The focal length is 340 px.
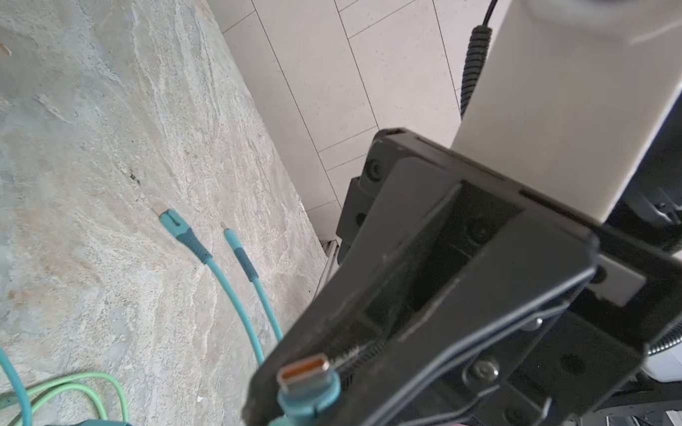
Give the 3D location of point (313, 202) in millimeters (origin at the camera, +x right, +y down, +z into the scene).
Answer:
(-60, -15, 687)

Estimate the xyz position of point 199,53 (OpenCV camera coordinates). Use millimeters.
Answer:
(-189, -195, 450)

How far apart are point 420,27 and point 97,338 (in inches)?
21.86

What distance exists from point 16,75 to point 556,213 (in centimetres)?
33.6

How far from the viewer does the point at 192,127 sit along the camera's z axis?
393 millimetres

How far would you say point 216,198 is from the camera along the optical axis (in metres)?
0.40

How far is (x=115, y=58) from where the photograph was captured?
0.32 meters

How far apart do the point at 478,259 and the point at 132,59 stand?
387 millimetres

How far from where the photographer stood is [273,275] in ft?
1.51

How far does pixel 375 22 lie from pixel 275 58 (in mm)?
171

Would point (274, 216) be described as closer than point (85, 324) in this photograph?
No

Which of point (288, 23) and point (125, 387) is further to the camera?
point (288, 23)

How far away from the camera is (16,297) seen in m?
0.19

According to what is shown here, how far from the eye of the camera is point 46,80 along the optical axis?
0.831 ft

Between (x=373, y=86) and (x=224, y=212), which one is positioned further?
(x=373, y=86)

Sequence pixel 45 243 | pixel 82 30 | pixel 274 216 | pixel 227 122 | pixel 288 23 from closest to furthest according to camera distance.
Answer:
pixel 45 243 → pixel 82 30 → pixel 227 122 → pixel 274 216 → pixel 288 23

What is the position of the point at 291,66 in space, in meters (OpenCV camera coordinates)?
(-0.087, -0.230, 0.586)

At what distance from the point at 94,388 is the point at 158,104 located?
0.26 metres

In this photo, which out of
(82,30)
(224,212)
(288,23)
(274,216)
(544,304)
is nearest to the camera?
(544,304)

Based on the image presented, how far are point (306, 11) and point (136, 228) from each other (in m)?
0.43

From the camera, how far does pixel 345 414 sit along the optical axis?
0.07 metres

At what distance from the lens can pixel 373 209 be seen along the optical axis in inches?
3.70

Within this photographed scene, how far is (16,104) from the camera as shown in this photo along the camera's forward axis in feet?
0.75
